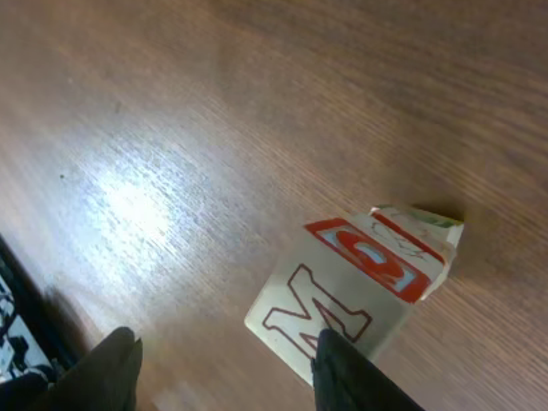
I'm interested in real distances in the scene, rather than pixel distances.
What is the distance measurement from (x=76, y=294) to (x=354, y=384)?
0.357m

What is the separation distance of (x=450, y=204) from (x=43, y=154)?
0.349 metres

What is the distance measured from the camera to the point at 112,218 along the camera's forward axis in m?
0.343

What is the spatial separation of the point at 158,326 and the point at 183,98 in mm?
172

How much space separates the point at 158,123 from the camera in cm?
31.6

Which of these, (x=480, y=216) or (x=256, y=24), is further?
(x=256, y=24)

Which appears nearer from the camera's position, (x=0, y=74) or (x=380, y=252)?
(x=380, y=252)

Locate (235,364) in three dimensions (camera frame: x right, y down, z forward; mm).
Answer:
(-27, 106, 291)

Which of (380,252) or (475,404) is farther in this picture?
(475,404)

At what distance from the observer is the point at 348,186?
0.818 ft

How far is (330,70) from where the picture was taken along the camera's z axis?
0.251m

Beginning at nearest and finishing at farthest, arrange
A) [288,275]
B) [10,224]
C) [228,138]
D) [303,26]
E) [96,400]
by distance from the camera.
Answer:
[96,400] < [288,275] < [303,26] < [228,138] < [10,224]

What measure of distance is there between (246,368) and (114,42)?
270mm

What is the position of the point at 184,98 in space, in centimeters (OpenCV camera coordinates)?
(-6.4, -7.7, 30.3)

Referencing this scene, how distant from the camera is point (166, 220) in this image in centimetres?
31.6

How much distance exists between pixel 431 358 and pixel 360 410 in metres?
0.184

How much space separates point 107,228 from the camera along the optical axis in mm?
348

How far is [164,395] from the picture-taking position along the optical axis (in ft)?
1.062

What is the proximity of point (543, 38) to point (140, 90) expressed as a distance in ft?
0.830

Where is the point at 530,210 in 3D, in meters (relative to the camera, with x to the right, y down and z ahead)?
(0.115, 0.002, 0.210)

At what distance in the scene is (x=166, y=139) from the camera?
12.32 inches

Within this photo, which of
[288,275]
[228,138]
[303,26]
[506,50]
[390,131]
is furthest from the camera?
[228,138]

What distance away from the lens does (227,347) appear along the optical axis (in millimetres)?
294
